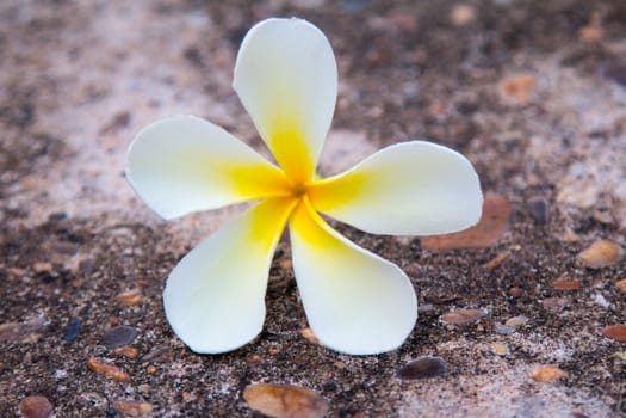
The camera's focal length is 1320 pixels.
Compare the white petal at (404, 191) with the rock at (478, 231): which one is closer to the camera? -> white petal
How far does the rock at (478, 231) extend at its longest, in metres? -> 0.021
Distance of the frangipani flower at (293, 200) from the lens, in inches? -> 10.9
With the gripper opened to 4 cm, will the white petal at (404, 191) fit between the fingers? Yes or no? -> Yes
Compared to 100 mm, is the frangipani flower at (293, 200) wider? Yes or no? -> No
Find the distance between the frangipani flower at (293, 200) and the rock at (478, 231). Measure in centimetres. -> 5.3
